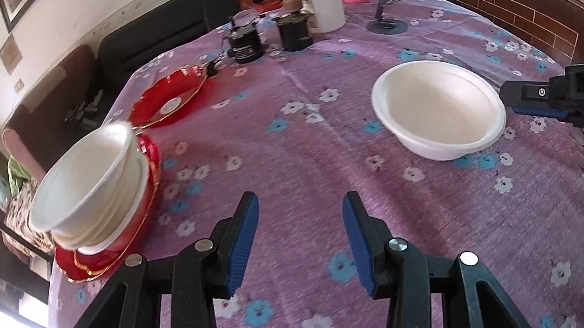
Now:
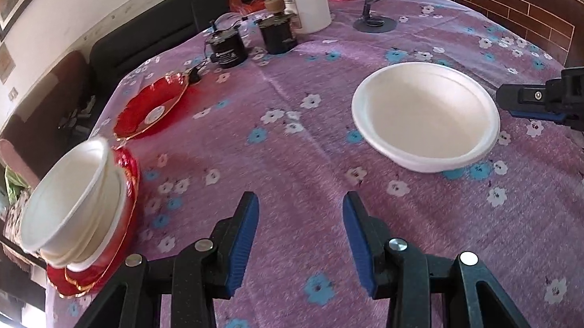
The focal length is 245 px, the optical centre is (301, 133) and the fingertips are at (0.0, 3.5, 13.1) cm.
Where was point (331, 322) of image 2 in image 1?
[353, 300]
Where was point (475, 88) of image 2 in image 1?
[483, 85]
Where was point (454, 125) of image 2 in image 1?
[464, 119]
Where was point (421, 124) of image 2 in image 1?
[433, 118]
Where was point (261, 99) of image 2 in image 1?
[281, 92]
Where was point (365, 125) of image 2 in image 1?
[384, 114]
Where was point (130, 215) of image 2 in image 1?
[151, 198]
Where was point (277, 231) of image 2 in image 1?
[300, 213]
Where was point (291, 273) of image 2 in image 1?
[314, 253]
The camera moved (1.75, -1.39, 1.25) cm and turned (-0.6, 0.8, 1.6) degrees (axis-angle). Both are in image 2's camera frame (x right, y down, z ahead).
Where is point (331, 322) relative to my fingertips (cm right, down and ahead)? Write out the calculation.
In image 1: (353, 300)
Lens distortion: too large to triangulate
Depth ≈ 12.7 cm
Right of the camera ≈ 2.0 cm
Down from the camera ≈ 12.6 cm
Offset = (right, down, depth) - fingertips = (2.0, 12.6, 12.7) - (0.0, 3.5, 13.1) = (2.0, 9.1, -0.4) cm
If I closed now, would that point be between the fingertips? no
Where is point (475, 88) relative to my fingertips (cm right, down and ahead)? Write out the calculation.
In image 1: (483, 85)
Lens distortion: too large to triangulate
Depth ≈ 18.2 cm
Right of the camera ≈ 16.2 cm
Down from the camera ≈ -4.2 cm
Offset = (right, down, depth) - fingertips = (16.2, -4.2, 18.2) - (0.0, 3.5, 13.1) = (16.2, -7.7, 5.1) cm
If I closed now, would that point be between the fingertips? no
